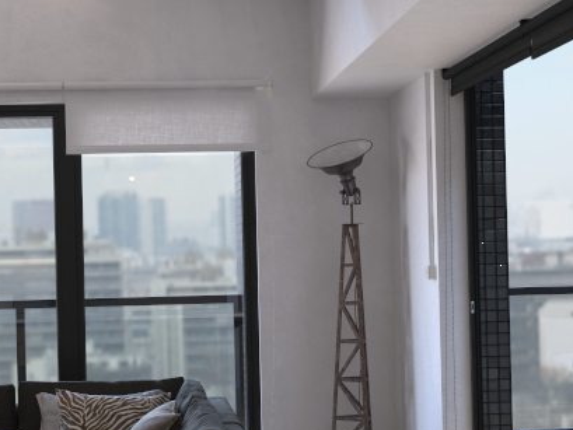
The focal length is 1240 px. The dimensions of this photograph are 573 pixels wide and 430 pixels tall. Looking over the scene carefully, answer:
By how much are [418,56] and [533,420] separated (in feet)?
10.8

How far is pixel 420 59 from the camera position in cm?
514

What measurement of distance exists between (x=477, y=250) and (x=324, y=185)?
1.17m

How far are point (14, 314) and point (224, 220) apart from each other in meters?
1.17

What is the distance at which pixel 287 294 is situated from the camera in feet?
20.7

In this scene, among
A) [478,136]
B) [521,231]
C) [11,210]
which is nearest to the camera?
[478,136]

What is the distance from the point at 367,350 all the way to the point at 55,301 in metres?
1.61

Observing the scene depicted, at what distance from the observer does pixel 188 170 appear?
251 inches

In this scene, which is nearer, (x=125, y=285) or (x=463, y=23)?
(x=463, y=23)

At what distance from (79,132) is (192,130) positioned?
0.57 meters

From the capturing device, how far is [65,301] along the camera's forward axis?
20.4 ft

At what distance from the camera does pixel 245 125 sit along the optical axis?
6.31m

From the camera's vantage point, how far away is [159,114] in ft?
20.5

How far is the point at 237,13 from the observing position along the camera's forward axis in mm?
6335

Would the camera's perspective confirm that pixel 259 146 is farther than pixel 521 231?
No

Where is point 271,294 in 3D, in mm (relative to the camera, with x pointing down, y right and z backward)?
(406, -80, -6306)

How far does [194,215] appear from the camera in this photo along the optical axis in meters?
6.36

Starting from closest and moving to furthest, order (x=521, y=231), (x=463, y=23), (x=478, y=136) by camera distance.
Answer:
1. (x=463, y=23)
2. (x=478, y=136)
3. (x=521, y=231)

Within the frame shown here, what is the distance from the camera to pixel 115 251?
6.30 metres

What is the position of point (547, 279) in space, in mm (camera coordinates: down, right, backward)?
(2212, 8896, -42811)

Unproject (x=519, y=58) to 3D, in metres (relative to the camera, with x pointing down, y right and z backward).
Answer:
(-0.56, 0.82, -4.45)

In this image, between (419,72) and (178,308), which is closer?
(419,72)

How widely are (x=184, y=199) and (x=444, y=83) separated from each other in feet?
5.25
